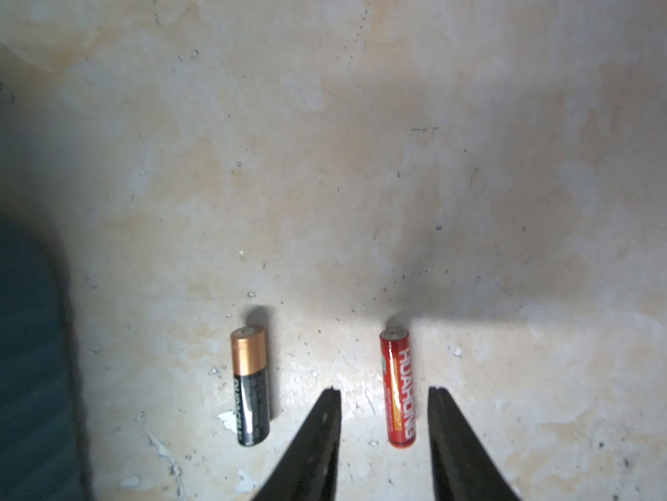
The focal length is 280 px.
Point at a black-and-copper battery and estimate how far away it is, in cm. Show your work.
Pixel: (248, 338)
Opposite edges: (234, 386), (267, 385)
Span in pixels = sqrt((267 - 234)**2 + (386 - 385)**2) = 33 px
Actual span ~ 1.4 cm
Distance = focal length * actual span / span in pixels = 280 * 1.4 / 33 = 11.9 cm
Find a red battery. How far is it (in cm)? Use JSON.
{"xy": [395, 345], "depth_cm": 12.1}
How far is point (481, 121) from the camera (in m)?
0.123
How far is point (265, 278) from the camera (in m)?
0.130
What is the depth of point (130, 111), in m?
0.124
